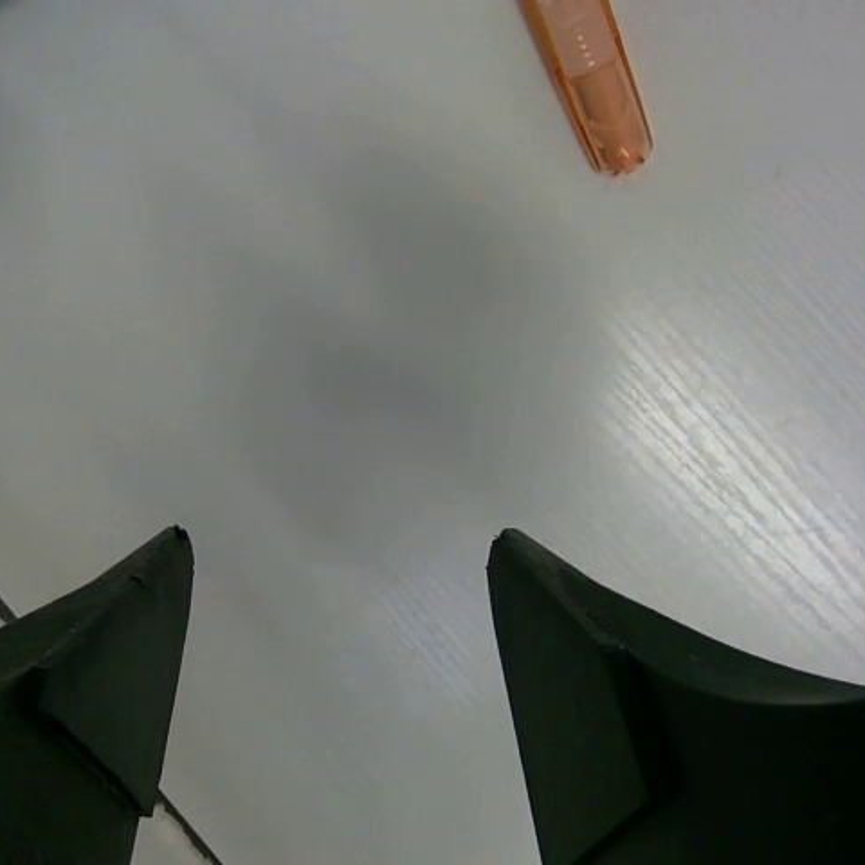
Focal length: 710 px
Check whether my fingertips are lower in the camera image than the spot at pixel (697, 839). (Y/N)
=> N.
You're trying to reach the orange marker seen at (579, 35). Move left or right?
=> Right.
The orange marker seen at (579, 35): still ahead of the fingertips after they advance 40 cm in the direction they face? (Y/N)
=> N.
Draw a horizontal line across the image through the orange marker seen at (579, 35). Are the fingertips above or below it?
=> Below.
